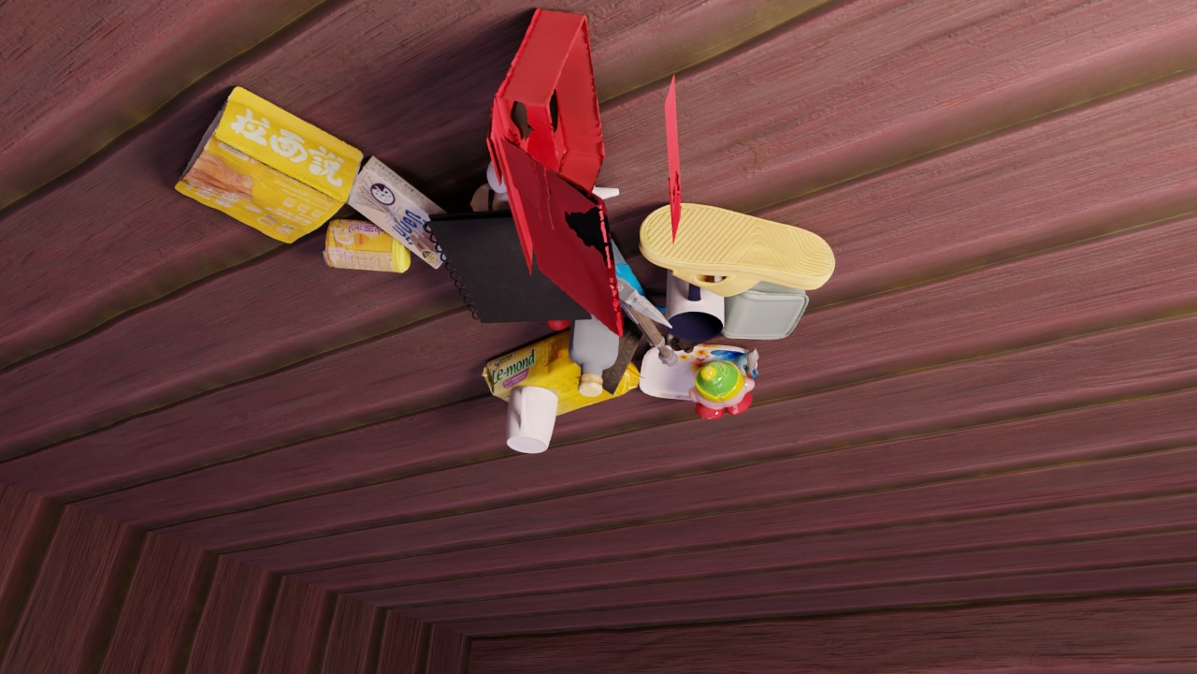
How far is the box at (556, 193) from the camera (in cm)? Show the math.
Opposite edges: (577, 13), (613, 336)
Actual size ≈ 32.3 cm
Size in the image = √((613 - 577)² + (336 - 13)²) = 325 px
Focal length ≈ 860 px
Distance from the camera = focal length × actual size / size in the image = 860 × 32.3 / 325 = 85.5 cm
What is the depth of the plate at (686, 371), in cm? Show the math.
Opposite edges: (640, 378), (757, 366)
Actual size ≈ 19.8 cm
Size in the image = √((757 - 640)² + (378 - 366)²) = 118 px
Distance from the camera = focal length × actual size / size in the image = 860 × 19.8 / 118 = 144.3 cm
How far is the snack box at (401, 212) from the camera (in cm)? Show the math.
Opposite edges: (350, 191), (443, 262)
Actual size ≈ 14.9 cm
Size in the image = √((443 - 350)² + (262 - 191)²) = 117 px
Distance from the camera = focal length × actual size / size in the image = 860 × 14.9 / 117 = 109.5 cm
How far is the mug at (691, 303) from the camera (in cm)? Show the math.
Opposite edges: (669, 272), (719, 335)
Actual size ≈ 10.9 cm
Size in the image = √((719 - 669)² + (335 - 272)²) = 80 px
Distance from the camera = focal length × actual size / size in the image = 860 × 10.9 / 80 = 117.2 cm
